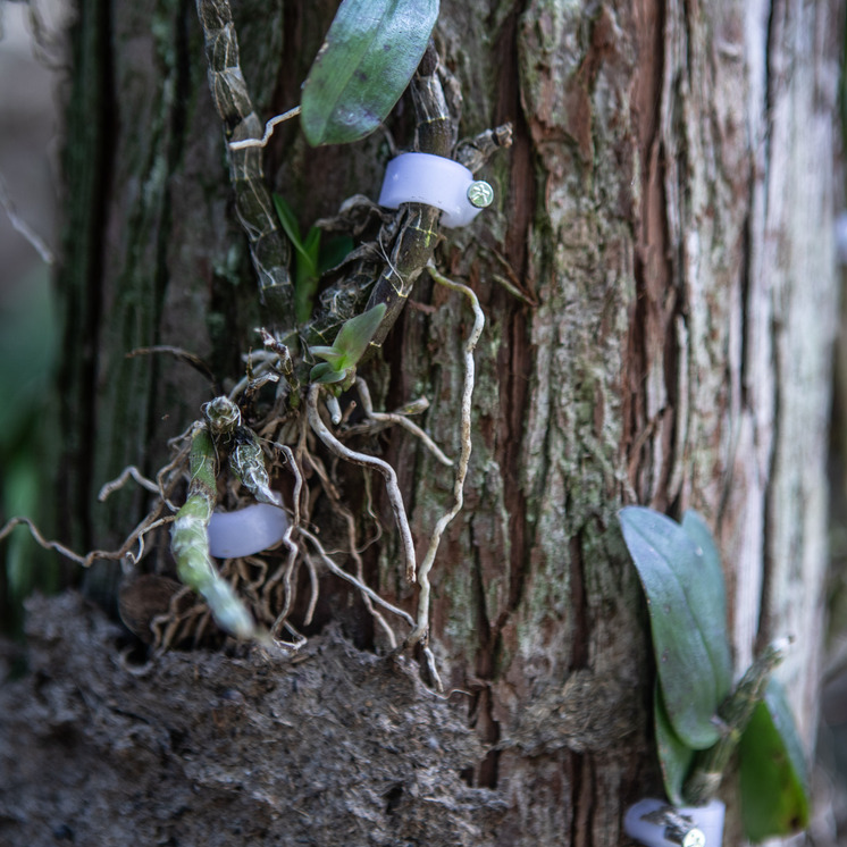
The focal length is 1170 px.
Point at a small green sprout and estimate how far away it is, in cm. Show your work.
Position in the image: (309, 256)
Opposite edges: (275, 191), (309, 319)
Size in pixels = sqrt((309 - 275)**2 + (319 - 191)**2) = 132 px
Real size ~ 3.6 cm
Depth = focal length * real size / size in pixels = 1170 * 3.6 / 132 = 31.9 cm
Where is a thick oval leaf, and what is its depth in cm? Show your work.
Position in the image: (684, 620)
Opposite edges: (652, 509), (710, 746)
Size in pixels = sqrt((710 - 652)**2 + (746 - 509)**2) = 244 px
Real size ~ 6.9 cm
Depth = focal length * real size / size in pixels = 1170 * 6.9 / 244 = 33.1 cm
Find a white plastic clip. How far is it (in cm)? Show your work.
Position in the image: (434, 186)
Opposite edges: (386, 172), (487, 202)
Size in pixels = sqrt((487 - 386)**2 + (202 - 172)**2) = 105 px
Real size ~ 2.7 cm
Depth = focal length * real size / size in pixels = 1170 * 2.7 / 105 = 30.1 cm
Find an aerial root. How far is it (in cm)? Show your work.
Position in the image: (460, 471)
Opposite edges: (437, 687), (472, 291)
Size in pixels = sqrt((472 - 437)**2 + (687 - 291)**2) = 398 px
Real size ~ 10.7 cm
Depth = focal length * real size / size in pixels = 1170 * 10.7 / 398 = 31.5 cm
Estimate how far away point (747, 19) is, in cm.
35.7
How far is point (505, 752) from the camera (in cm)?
33.0
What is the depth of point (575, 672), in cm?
33.3
